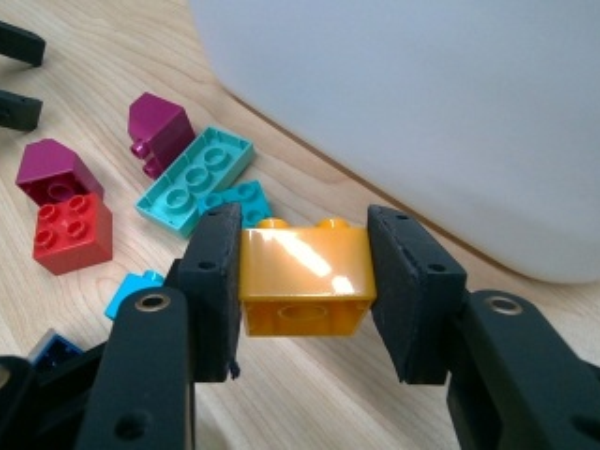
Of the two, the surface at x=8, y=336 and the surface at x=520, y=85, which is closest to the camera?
Between the surface at x=8, y=336 and the surface at x=520, y=85, the one more in the foreground is the surface at x=520, y=85.
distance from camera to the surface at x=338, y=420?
The estimated depth of the surface at x=338, y=420 from the camera is 15.2 cm.
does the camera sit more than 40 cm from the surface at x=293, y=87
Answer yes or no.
no
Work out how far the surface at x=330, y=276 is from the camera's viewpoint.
The camera sees the surface at x=330, y=276 at a depth of 9.7 cm.
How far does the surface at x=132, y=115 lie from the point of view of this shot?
The camera depth at the surface at x=132, y=115 is 21.4 cm.
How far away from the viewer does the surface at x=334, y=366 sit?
The surface at x=334, y=366 appears at a camera distance of 16.3 cm.
